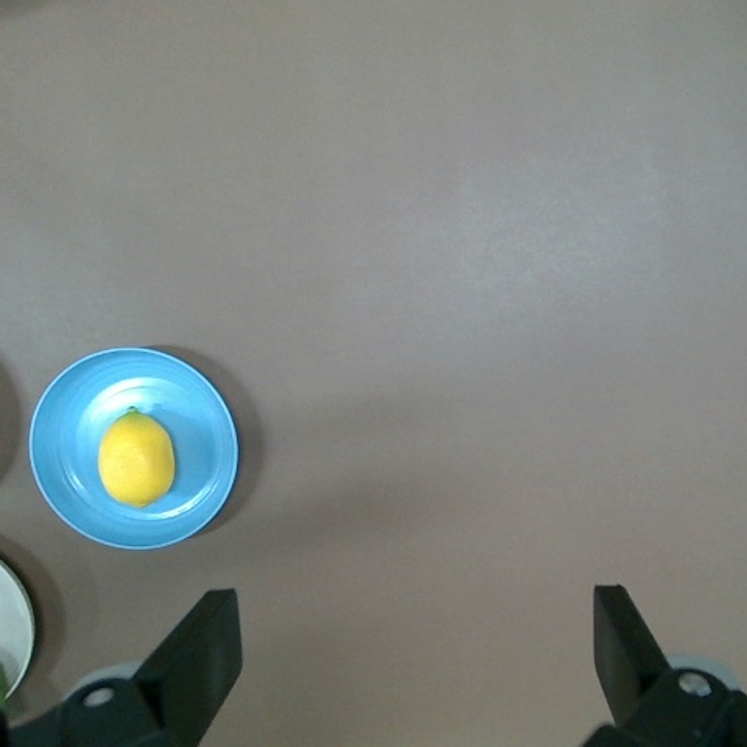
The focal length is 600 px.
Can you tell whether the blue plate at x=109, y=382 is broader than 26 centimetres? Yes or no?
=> no
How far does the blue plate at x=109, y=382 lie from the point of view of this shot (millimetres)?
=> Depth: 590 millimetres.
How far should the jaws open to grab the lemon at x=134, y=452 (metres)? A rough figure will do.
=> Around 0.08 metres across.
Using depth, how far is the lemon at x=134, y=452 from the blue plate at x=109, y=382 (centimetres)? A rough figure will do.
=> Roughly 9 centimetres.
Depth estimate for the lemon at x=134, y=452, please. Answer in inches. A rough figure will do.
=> It's 21 inches away.
